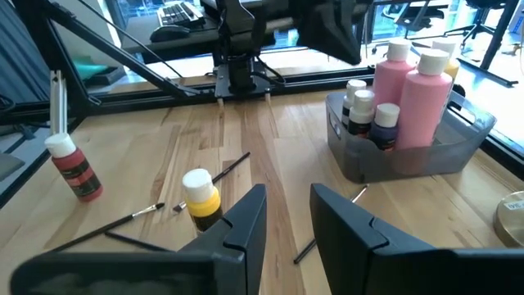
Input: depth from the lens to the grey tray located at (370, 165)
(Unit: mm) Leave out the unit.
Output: 347
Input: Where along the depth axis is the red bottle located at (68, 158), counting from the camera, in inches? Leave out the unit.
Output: 13.2
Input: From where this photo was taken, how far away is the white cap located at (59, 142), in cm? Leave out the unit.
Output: 32.5
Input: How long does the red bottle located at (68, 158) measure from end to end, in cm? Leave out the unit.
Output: 10.1
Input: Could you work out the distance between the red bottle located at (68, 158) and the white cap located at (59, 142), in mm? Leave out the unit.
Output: 23
